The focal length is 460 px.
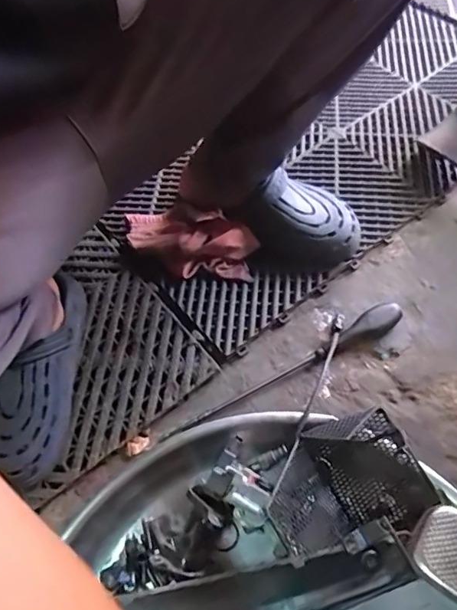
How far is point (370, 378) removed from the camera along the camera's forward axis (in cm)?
56.2

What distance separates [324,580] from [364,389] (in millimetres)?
228

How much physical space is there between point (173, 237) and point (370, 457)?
37.7 centimetres

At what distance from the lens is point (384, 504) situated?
45.8 centimetres

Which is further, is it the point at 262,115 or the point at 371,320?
the point at 371,320

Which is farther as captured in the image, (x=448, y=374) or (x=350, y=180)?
(x=350, y=180)

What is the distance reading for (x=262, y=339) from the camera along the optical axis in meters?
0.60

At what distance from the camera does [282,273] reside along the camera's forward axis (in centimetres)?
62.8

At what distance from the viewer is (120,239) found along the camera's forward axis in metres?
0.68

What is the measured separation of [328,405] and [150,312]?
0.26 metres

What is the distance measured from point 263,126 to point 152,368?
0.31 meters

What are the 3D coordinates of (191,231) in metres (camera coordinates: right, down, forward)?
(-0.050, -0.099, 0.634)

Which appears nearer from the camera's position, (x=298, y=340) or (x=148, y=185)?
(x=298, y=340)

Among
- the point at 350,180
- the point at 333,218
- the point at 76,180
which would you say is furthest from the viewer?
the point at 350,180

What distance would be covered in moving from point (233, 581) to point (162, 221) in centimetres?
47.7

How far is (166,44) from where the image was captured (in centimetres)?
40.1

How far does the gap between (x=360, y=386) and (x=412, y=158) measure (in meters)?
0.40

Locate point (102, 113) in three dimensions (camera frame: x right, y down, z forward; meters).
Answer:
(-0.109, -0.166, 0.412)

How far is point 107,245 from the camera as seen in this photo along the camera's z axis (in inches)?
26.57

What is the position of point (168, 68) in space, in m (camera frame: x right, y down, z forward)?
(-0.053, -0.206, 0.415)

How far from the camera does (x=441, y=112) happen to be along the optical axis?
794 millimetres

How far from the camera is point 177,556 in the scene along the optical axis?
445 millimetres

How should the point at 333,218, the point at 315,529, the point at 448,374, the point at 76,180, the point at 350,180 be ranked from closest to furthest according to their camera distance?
the point at 76,180, the point at 315,529, the point at 448,374, the point at 333,218, the point at 350,180
